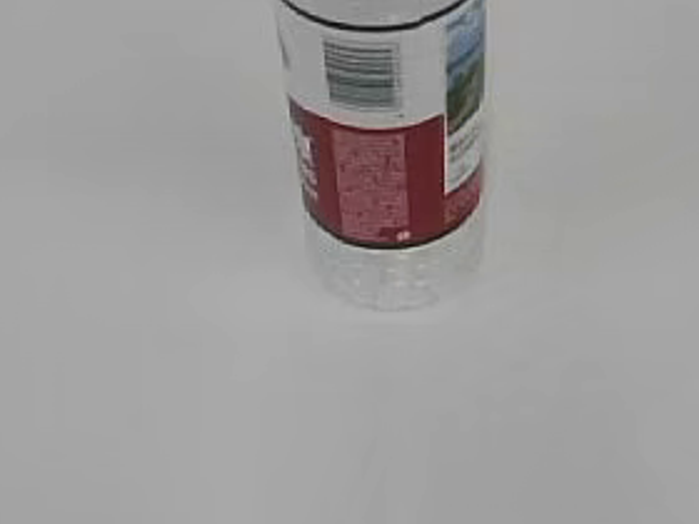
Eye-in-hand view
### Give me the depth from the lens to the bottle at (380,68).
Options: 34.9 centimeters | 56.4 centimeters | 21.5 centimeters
34.9 centimeters

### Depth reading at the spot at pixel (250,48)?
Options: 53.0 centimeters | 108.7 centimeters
53.0 centimeters

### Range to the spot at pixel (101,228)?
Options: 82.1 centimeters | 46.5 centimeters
46.5 centimeters

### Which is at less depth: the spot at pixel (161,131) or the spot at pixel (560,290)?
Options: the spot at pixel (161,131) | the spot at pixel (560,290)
the spot at pixel (560,290)

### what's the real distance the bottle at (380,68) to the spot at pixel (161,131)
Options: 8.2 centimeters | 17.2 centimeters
17.2 centimeters

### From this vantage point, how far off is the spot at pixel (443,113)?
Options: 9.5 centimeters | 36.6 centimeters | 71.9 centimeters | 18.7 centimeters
36.6 centimeters

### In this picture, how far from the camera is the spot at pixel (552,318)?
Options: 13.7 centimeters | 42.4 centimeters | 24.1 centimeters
42.4 centimeters

